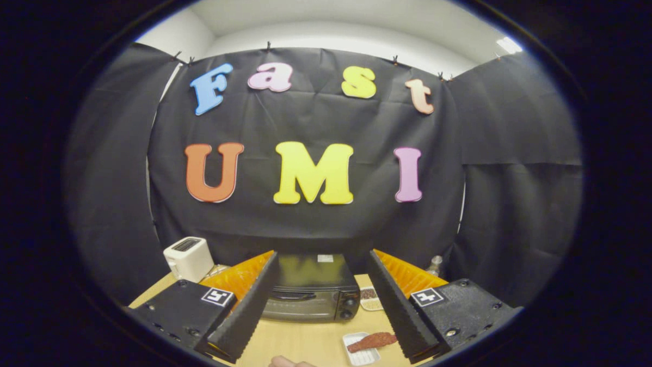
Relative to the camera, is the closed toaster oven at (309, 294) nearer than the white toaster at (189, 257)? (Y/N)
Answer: Y
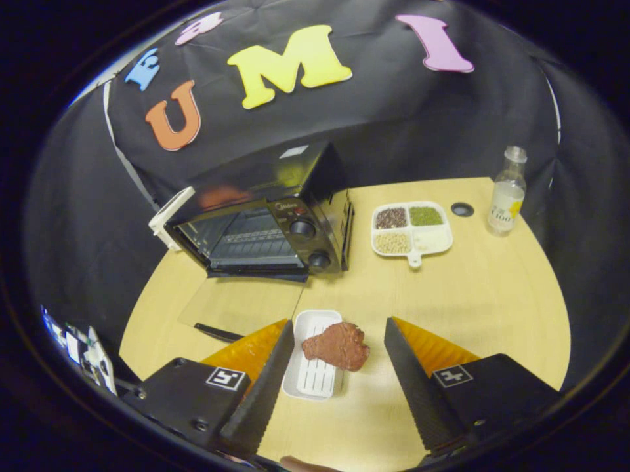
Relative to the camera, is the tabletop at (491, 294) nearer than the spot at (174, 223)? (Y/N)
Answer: Y
